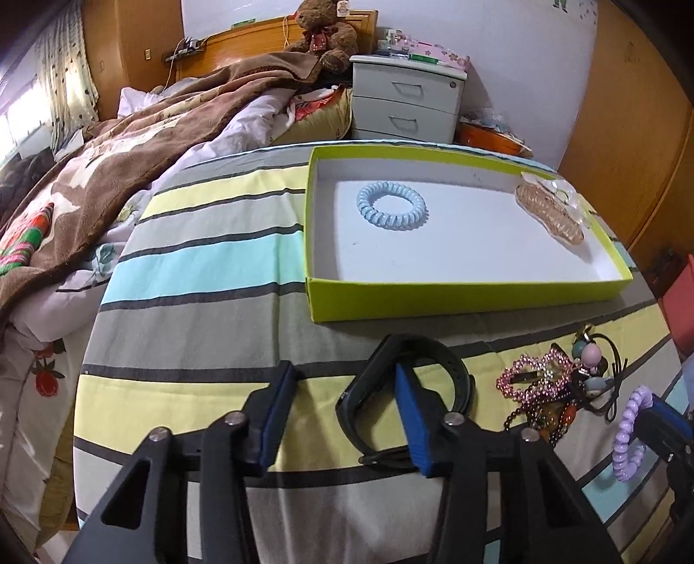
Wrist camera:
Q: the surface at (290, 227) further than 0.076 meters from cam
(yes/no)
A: Yes
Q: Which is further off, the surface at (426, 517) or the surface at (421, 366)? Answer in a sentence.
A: The surface at (421, 366) is more distant.
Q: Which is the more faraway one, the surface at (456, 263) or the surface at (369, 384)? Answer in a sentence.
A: The surface at (456, 263) is more distant.
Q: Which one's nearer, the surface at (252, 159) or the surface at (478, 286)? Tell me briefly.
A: The surface at (478, 286).
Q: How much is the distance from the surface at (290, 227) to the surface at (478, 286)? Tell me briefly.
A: Best guess: 0.13 meters.
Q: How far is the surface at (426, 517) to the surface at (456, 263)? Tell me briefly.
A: Straight line: 0.15 meters.
